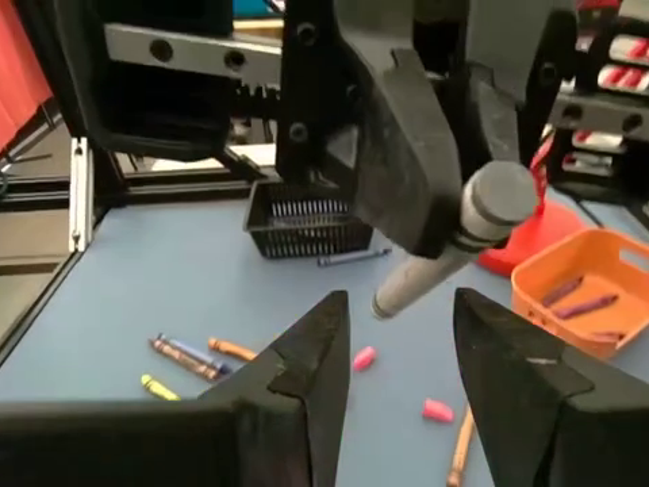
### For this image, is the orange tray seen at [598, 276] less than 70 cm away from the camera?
Yes.

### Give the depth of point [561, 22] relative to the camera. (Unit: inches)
4.1

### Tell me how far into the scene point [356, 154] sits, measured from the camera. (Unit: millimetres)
107

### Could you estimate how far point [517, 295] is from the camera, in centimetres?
38.2

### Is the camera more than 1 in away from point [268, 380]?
Yes.

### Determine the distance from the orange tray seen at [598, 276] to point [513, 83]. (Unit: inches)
17.6

